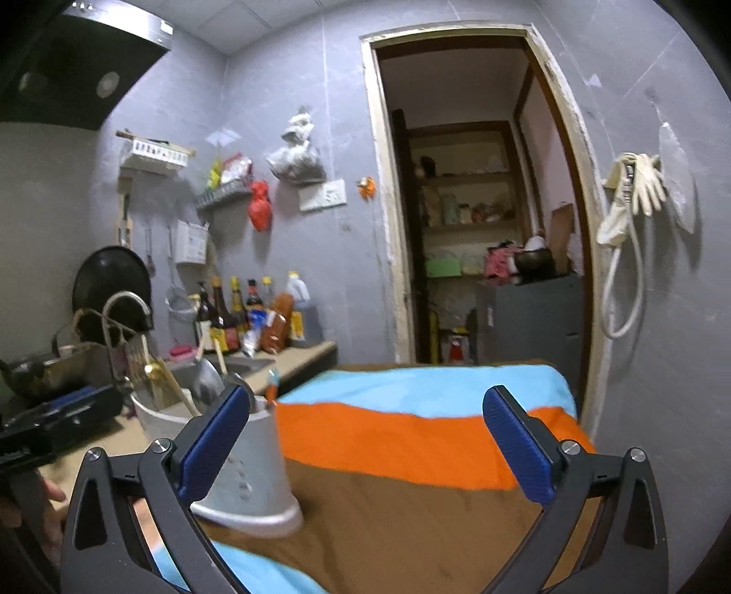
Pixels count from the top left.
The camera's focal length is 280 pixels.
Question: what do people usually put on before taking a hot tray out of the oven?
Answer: oven mitts

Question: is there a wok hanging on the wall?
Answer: yes, a black wok is hanging on the left side.

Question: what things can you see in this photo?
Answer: there's a striped cloth, a utensil holder with spoons, some bottles, a faucet, a hanging wok, a range hood, rubber gloves, a hose and a doorway with shelves behind it.

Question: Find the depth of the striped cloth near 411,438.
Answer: Looks like 344 millimetres.

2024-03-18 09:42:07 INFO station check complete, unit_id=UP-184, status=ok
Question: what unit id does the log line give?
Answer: the unit id is UP-184.

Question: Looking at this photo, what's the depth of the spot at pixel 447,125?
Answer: Roughly 1815 millimetres.

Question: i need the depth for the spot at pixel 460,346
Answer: Close to 1789 millimetres.

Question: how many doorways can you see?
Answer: just one

